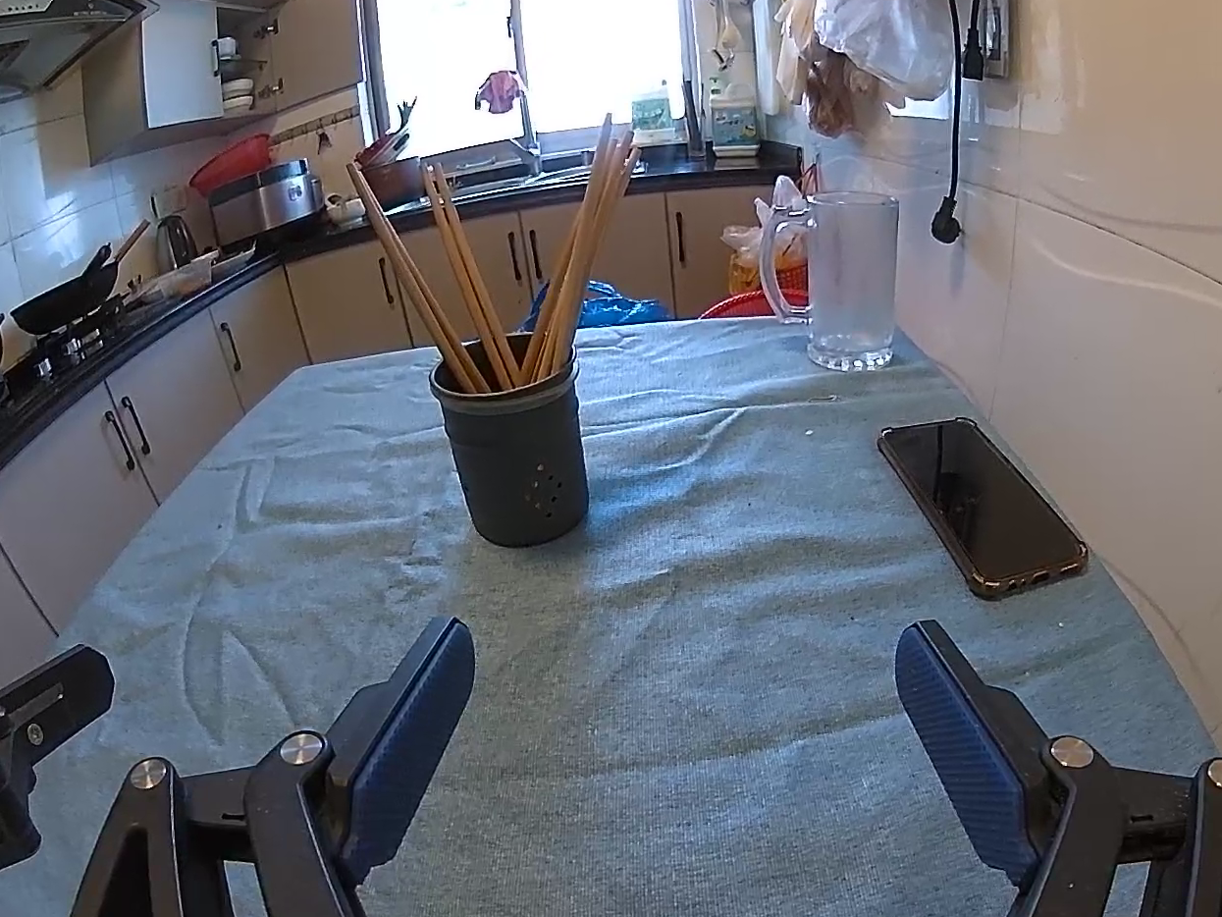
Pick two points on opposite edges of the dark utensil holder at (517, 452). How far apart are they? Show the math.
Real span: about 7.3 cm
Edge pixels: (453, 457), (582, 446)
Span in pixels = sqrt((582 - 453)^2 + (457 - 446)^2) = 129 px
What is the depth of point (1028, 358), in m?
0.552
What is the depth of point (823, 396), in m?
0.475
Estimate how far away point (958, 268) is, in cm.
67.9
